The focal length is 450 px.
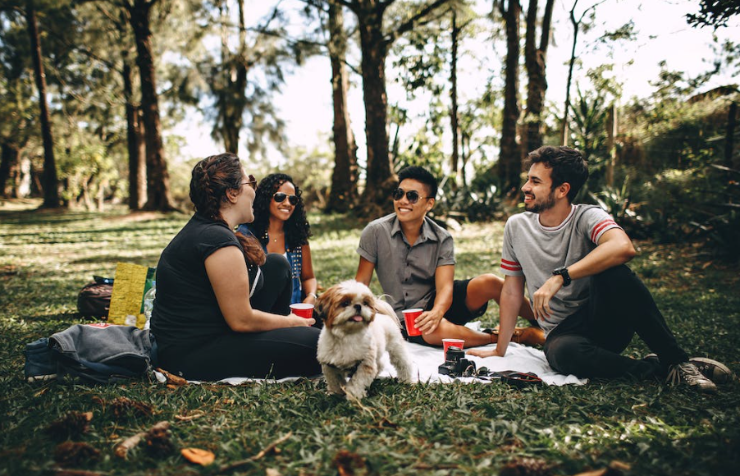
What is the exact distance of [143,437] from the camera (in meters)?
2.15

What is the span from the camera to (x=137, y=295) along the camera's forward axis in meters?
4.32

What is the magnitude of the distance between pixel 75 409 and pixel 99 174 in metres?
33.9

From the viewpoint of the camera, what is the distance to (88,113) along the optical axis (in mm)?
22797

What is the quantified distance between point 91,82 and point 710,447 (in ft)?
89.8

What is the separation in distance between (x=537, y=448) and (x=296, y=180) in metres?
44.2

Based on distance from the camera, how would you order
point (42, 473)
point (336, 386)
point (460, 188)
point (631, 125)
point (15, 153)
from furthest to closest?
point (15, 153), point (631, 125), point (460, 188), point (336, 386), point (42, 473)

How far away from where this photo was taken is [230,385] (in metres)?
3.00

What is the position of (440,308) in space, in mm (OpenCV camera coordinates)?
(590, 597, 3787)

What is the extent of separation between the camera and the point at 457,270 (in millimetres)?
8188

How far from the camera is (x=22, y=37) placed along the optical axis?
2152cm

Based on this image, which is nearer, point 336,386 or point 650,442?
point 650,442

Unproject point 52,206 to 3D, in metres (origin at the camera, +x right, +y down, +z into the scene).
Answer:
(-14.26, -1.42, 20.19)

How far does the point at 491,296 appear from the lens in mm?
4156

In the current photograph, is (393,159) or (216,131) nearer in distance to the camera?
(393,159)

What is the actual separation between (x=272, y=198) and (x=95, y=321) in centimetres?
242

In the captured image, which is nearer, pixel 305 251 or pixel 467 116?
pixel 305 251

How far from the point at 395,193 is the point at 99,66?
25039mm

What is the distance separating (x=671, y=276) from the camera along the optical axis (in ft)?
24.5

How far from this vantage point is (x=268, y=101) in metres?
20.6

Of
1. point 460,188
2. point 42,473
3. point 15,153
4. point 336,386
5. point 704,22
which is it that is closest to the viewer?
point 42,473

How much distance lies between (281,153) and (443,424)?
21335 mm

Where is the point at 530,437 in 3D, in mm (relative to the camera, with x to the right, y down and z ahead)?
(803, 1000, 2252)
